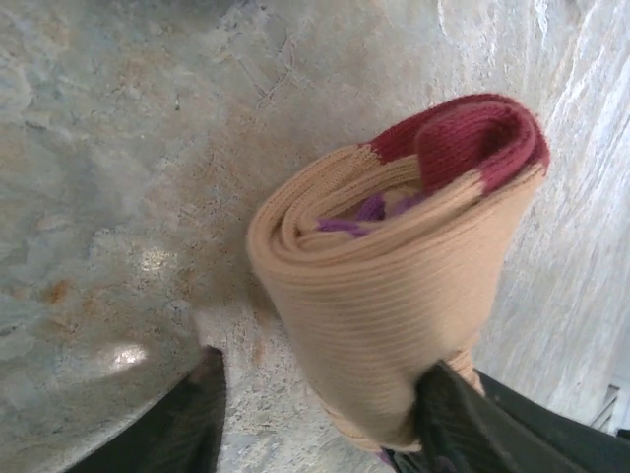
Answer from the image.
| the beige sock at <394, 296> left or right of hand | Right |
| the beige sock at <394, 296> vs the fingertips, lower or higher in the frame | Higher |
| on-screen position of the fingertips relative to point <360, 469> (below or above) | Above |
